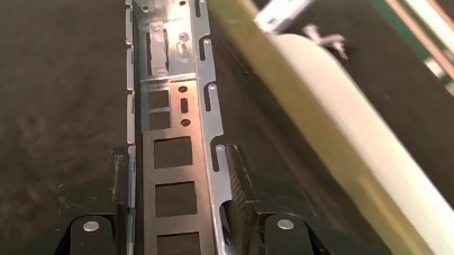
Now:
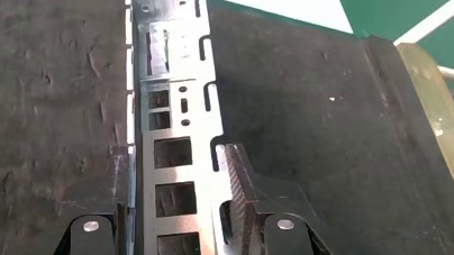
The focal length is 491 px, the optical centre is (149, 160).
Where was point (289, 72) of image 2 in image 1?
[100, 25]
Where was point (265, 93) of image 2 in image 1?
[84, 49]
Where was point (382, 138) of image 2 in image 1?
hidden
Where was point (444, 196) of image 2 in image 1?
[250, 81]
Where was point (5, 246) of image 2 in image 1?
out of view
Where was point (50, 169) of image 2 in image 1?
out of view
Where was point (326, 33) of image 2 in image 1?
out of view
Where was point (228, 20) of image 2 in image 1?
out of view
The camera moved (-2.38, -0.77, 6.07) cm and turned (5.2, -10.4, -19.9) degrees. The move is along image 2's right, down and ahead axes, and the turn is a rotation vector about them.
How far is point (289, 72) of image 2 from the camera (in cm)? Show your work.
Match in image 1: (100, 25)
Lens distortion: small
With the camera's turn undone = (100, 25) rotated by (-5.2, 10.4, 19.9) degrees = (228, 77)
Disparity in x = 228 - 289 = -61 px
Pixels from centre = 228 - 149 = 79 px
Depth = (focal length * move right - pixels from centre * move ahead) / disparity = (491 * (-2.38) - 79 * 6.07) / (-61) = (-1168.58 - 479.53) / (-61) = -1648.11 / (-61) = 27.0 cm
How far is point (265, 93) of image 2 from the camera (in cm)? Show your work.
Match in image 1: (84, 49)
Lens distortion: small
With the camera's turn undone = (84, 49) rotated by (-5.2, 10.4, 19.9) degrees = (205, 94)
Disparity in x = 205 - 265 = -60 px
Pixels from centre = 205 - 149 = 56 px
Depth = (focal length * move right - pixels from centre * move ahead) / disparity = (491 * (-2.38) - 56 * 6.07) / (-60) = (-1168.58 - 339.92) / (-60) = -1508.5 / (-60) = 25.1 cm
